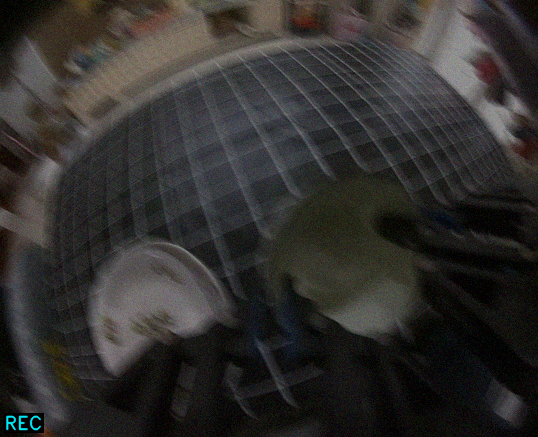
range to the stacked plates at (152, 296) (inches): 8
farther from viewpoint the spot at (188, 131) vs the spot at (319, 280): spot at (188, 131)
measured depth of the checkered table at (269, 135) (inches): 11
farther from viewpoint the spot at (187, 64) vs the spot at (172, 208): spot at (187, 64)
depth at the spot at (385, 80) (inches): 12
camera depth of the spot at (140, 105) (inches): 13
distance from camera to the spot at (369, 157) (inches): 10
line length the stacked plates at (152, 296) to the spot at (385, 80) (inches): 22
